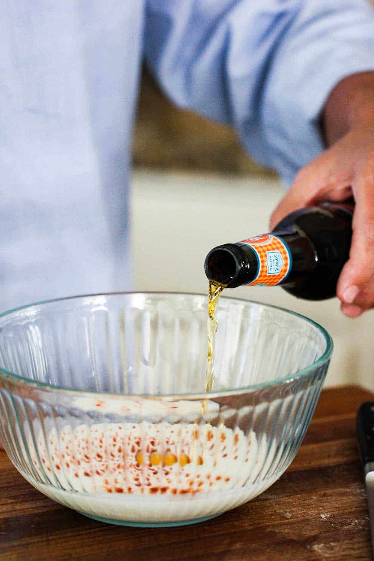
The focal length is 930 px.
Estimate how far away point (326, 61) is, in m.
0.853
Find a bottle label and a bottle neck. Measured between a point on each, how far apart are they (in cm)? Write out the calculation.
Bottle label: at (269, 259), depth: about 61.3 cm
Bottle neck: at (261, 260), depth: about 60.3 cm
Offset in the image plane: about 0.6 cm
Depth offset = 61.3 - 60.3 = 1.0 cm
Total distance = sqrt(offset in the image plane^2 + depth offset^2) = sqrt(0.6^2 + 1.0^2) = 1.2 cm
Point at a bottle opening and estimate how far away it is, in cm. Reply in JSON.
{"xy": [221, 266], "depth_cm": 62.5}
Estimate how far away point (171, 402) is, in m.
0.480
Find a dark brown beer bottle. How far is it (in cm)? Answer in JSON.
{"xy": [290, 253], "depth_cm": 65.0}
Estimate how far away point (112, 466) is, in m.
0.500
